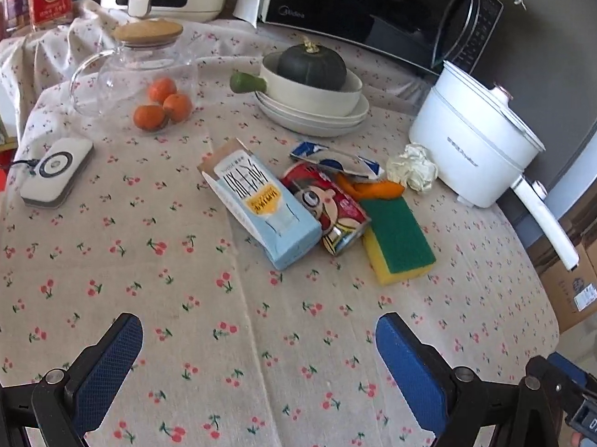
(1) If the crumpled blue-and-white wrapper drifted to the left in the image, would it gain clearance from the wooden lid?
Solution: No
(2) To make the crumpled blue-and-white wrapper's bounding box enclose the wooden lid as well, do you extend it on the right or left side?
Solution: Left
